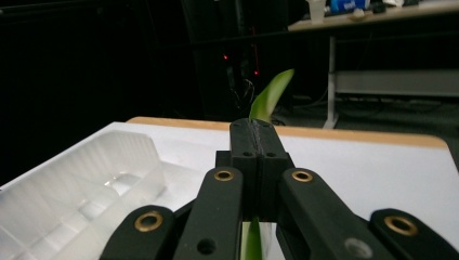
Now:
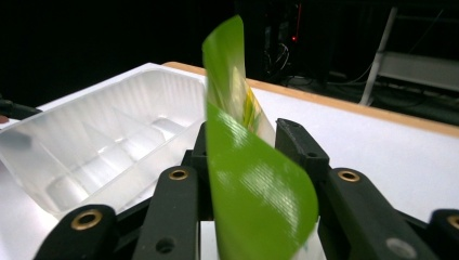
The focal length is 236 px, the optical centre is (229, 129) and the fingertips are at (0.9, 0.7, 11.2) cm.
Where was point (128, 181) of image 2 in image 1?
[85, 239]
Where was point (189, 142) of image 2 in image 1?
[147, 190]
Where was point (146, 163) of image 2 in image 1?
[103, 218]
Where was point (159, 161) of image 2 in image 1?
[115, 215]
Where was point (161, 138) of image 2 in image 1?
[116, 194]
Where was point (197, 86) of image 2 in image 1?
[147, 140]
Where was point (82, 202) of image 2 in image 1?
out of view
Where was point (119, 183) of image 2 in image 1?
[77, 243]
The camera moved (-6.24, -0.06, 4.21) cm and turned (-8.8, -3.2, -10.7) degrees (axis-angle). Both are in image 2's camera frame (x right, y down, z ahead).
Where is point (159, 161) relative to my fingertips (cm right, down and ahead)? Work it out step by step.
In image 1: (115, 215)
Lens distortion: small
Corrected for the turn = (115, 215) rotated by (8.8, 3.2, 10.7) degrees = (125, 155)
Parallax in x = 125 − 159 = -34 px
Pixels from centre = 125 − 229 = -104 px
Depth = (focal length × move right − pixels from centre × move ahead) ÷ parallax = (236 × (-6.24) − (-104) × 4.21) ÷ (-34) = (-1472.64 − (-437.84)) ÷ (-34) = -1034.8 ÷ (-34) = 30.4 cm
Right of the camera = (x − centre x) × depth ÷ focal length = (159 − 229) × 30.4 ÷ 236 = -9.0 cm
Down from the camera = (y − centre y) × depth ÷ focal length = (161 − 129) × 30.4 ÷ 236 = 4.1 cm
Offset = (right, down, depth) − fingertips = (-9.0, 4.1, 30.4) − (0.9, 0.7, 11.2) = (-9.9, 3.4, 19.2) cm
Would closing now pinch that exact spot? no
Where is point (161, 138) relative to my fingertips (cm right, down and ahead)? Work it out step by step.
In image 1: (116, 194)
Lens distortion: small
Corrected for the turn = (116, 194) rotated by (8.8, 3.2, 10.7) degrees = (128, 136)
Parallax in x = 128 − 161 = -33 px
Pixels from centre = 128 − 229 = -101 px
Depth = (focal length × move right − pixels from centre × move ahead) ÷ parallax = (236 × (-6.24) − (-101) × 4.21) ÷ (-33) = (-1472.64 − (-425.21)) ÷ (-33) = -1047.43 ÷ (-33) = 31.7 cm
Right of the camera = (x − centre x) × depth ÷ focal length = (161 − 229) × 31.7 ÷ 236 = -9.1 cm
Down from the camera = (y − centre y) × depth ÷ focal length = (138 − 129) × 31.7 ÷ 236 = 1.2 cm
Offset = (right, down, depth) − fingertips = (-9.1, 1.2, 31.7) − (0.9, 0.7, 11.2) = (-10.0, 0.5, 20.5) cm
Would closing now pinch that exact spot? no
